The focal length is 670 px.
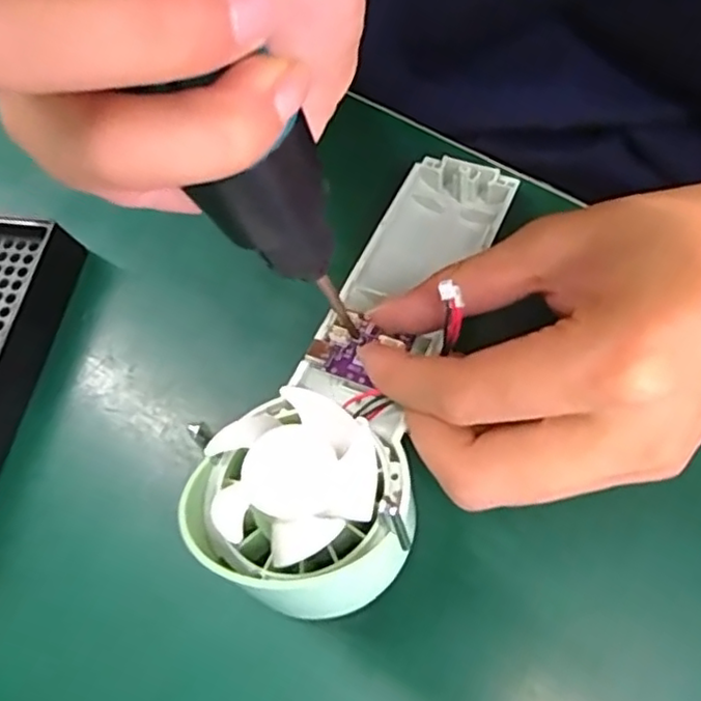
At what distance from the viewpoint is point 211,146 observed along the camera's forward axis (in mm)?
122

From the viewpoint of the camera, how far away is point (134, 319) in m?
0.28

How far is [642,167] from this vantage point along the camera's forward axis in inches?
12.73

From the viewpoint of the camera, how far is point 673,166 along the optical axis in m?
0.32

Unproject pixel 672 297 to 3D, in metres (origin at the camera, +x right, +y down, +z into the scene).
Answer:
(0.079, -0.013, 0.159)

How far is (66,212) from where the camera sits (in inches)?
12.09

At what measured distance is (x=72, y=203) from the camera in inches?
12.12

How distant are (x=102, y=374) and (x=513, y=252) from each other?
0.551 feet

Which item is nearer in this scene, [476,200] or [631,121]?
[476,200]

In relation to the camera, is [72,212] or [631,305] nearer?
[631,305]

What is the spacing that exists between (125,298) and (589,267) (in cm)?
19.3

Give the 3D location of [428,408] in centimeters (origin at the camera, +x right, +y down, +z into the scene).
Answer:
(2.2, 1.6, 18.5)

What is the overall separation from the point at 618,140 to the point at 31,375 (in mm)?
287

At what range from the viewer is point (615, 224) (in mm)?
186

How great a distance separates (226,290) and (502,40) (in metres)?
0.17

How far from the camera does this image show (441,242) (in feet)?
0.86

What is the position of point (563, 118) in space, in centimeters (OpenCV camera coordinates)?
(10.7, -11.6, 32.4)

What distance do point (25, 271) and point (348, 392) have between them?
150 millimetres

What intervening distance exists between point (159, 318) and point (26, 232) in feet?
0.23

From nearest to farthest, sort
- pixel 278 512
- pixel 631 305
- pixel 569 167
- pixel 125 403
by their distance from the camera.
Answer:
pixel 631 305
pixel 278 512
pixel 125 403
pixel 569 167

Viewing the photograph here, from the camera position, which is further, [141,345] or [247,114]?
[141,345]

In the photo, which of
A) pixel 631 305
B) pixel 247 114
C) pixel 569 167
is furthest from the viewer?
pixel 569 167

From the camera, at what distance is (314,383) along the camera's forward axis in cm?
23.1
